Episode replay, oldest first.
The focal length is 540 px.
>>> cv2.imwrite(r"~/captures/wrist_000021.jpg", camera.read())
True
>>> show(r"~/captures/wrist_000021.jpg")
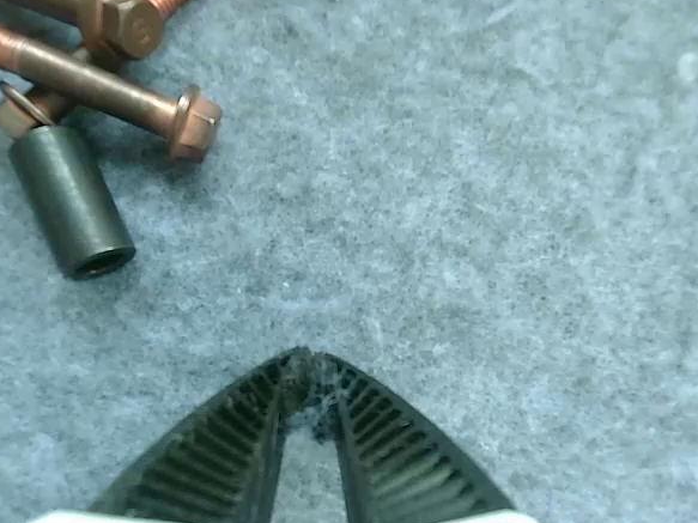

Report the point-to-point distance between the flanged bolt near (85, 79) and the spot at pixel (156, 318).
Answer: Approximately 6.0 cm.
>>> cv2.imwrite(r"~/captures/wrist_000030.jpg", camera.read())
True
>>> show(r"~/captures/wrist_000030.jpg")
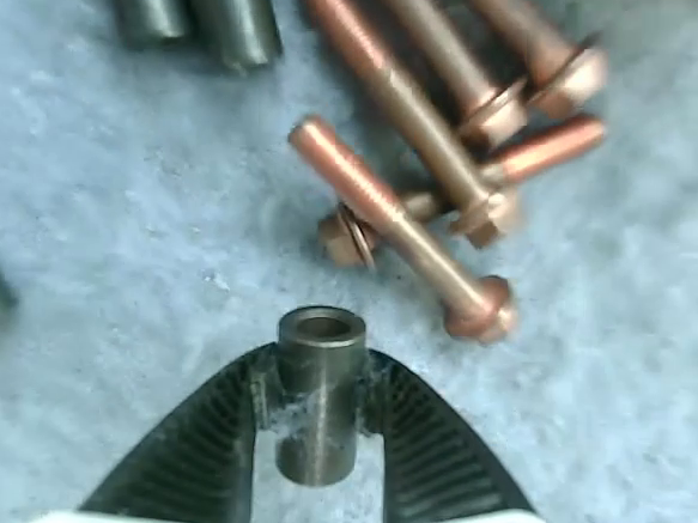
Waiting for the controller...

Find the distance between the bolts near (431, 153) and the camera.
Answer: Approximately 12.4 cm.
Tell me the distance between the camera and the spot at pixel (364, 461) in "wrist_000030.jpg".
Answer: Approximately 16.5 cm.
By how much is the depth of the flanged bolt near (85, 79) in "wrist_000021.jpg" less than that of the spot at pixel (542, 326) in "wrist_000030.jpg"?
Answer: 2.3 cm.
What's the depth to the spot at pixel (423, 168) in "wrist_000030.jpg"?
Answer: Approximately 14.1 cm.
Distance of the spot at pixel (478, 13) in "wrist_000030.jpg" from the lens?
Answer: Approximately 12.8 cm.
